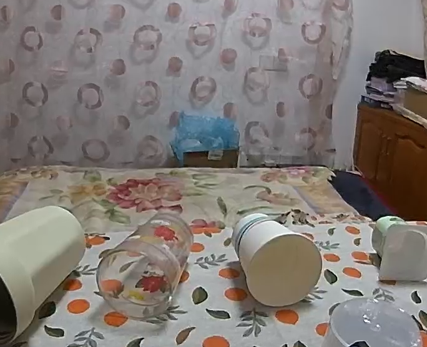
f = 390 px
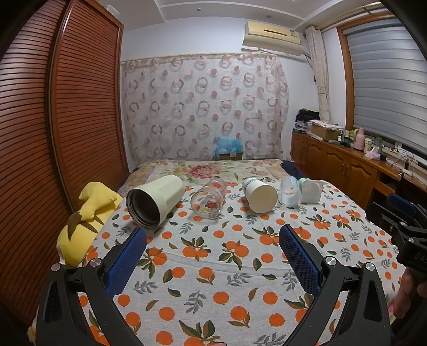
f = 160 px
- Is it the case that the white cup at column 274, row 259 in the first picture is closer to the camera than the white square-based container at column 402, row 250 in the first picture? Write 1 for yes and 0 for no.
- 1
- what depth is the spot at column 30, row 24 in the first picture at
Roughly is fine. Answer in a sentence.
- I'd estimate 1.9 m.
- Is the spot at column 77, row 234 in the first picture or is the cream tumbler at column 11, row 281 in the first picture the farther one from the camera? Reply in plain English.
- The spot at column 77, row 234 in the first picture, by depth.
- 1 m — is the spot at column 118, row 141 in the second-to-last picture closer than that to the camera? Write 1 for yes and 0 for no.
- 0
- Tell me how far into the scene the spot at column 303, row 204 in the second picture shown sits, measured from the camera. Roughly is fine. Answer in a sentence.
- I'd estimate 0.4 m.
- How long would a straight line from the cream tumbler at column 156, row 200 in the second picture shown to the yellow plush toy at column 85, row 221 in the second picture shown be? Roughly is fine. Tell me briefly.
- Looks like 0.4 m.
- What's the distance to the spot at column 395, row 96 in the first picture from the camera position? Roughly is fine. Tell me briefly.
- 2.1 m, roughly.
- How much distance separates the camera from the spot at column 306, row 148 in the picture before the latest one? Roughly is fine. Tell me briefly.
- 2.3 m, roughly.
